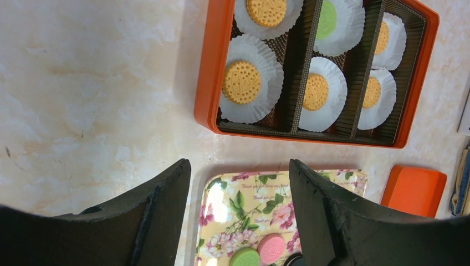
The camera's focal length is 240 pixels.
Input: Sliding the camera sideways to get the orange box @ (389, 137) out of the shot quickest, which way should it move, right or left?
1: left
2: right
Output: 1
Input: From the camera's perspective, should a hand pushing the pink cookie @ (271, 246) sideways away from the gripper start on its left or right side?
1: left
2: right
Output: 1
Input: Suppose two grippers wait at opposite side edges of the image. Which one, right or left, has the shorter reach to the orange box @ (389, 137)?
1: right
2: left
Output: 1
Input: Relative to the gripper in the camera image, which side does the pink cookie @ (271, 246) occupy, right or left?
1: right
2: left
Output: 1
